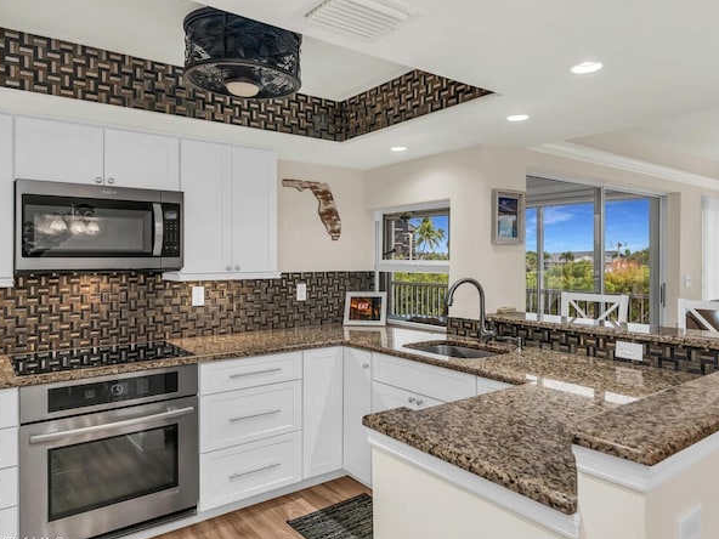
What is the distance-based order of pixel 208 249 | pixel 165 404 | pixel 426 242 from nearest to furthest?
pixel 165 404 < pixel 208 249 < pixel 426 242

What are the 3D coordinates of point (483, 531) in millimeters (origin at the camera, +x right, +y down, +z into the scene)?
(276, 581, 1154)

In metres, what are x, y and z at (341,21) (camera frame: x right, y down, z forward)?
(-0.06, -0.79, 1.65)

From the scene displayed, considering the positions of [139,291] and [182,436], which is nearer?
[182,436]

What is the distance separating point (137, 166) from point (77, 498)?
1.67 metres

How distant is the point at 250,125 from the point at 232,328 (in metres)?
1.37

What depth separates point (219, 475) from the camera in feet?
9.13

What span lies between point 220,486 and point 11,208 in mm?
1742

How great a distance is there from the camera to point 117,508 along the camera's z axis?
249 cm

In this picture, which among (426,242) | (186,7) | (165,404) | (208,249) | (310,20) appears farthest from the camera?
(426,242)

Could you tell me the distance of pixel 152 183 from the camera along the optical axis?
113 inches

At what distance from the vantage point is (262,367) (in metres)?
2.92

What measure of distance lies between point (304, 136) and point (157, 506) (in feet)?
7.13

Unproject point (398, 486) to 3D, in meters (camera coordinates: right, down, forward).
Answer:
(0.10, 0.57, 1.37)

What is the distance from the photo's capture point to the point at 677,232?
5.15 meters

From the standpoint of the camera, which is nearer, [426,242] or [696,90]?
[696,90]

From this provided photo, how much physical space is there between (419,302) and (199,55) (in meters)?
2.47

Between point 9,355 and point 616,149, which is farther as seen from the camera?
point 616,149

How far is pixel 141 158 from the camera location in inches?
112

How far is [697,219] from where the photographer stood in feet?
17.8

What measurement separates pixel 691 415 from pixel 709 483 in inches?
6.5

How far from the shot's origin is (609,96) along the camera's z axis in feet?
7.78

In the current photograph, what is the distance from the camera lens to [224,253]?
315 cm
